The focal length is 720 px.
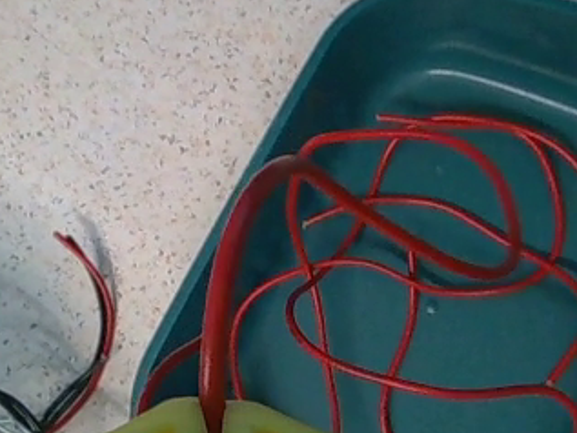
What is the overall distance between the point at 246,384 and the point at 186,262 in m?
0.069

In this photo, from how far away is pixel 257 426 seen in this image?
0.084 m

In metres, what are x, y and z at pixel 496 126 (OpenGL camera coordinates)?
(0.092, 0.041, -0.328)

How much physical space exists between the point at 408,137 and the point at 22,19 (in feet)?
0.854

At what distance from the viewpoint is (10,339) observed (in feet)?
1.235

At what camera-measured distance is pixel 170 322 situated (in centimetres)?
28.6

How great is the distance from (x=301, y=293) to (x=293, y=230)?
0.030 metres

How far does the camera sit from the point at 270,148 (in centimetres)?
29.4

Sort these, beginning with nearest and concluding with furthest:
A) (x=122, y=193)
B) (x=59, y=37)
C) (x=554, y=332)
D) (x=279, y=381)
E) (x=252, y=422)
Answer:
(x=252, y=422), (x=554, y=332), (x=279, y=381), (x=122, y=193), (x=59, y=37)

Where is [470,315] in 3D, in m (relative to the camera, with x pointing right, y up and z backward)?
(0.077, -0.042, -0.320)

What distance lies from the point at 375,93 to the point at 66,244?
17.6cm

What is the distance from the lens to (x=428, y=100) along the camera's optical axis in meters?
0.346

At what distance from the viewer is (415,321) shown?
32.5 cm

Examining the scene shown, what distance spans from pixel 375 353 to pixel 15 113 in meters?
0.254

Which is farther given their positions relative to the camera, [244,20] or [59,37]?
[59,37]

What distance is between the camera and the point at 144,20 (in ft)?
1.343

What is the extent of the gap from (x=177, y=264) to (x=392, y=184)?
4.51 inches

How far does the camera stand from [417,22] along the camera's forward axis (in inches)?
12.39

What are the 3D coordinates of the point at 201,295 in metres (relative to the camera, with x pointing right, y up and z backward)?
(-0.036, -0.032, -0.292)

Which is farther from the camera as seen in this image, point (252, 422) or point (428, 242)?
point (428, 242)

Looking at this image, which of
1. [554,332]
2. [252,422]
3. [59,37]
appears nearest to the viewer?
[252,422]

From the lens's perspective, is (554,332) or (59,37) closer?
(554,332)

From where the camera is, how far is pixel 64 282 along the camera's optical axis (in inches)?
14.85
